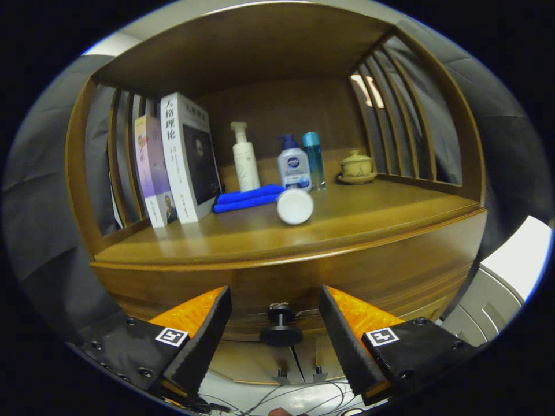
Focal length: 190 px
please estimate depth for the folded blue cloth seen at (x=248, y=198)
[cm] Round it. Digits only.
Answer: 34
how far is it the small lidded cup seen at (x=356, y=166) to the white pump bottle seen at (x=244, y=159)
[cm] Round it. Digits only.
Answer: 24
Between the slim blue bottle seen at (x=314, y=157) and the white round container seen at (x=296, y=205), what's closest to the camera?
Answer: white round container
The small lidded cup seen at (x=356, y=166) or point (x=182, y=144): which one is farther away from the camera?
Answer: small lidded cup seen at (x=356, y=166)
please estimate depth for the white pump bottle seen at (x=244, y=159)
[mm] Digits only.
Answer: 394
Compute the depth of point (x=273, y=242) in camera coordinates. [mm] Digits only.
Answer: 163
